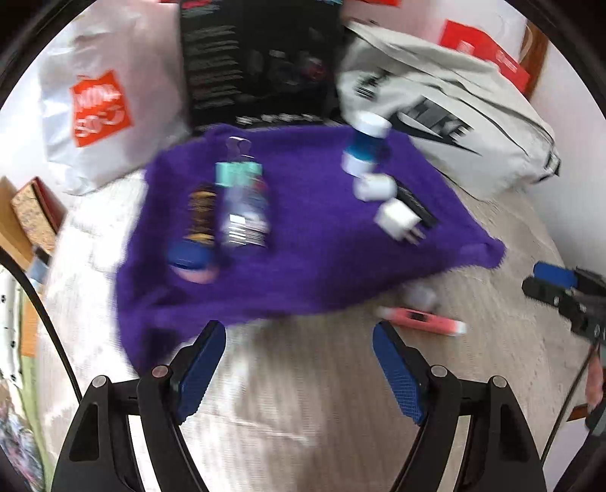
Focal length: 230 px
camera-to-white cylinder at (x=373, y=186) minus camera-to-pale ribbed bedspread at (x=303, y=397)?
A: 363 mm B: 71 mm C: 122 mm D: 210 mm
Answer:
B
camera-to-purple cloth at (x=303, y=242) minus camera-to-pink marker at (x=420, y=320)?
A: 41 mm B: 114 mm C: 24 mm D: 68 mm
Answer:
A
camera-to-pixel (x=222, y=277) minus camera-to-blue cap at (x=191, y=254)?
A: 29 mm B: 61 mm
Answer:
A
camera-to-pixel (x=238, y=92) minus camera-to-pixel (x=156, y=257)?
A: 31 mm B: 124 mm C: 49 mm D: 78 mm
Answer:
D
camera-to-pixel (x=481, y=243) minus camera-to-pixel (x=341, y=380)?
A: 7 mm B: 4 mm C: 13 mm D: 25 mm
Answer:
D
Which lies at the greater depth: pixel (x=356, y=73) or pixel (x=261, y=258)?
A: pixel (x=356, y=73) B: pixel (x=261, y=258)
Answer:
A
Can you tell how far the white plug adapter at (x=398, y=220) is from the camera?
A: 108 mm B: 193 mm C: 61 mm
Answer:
B
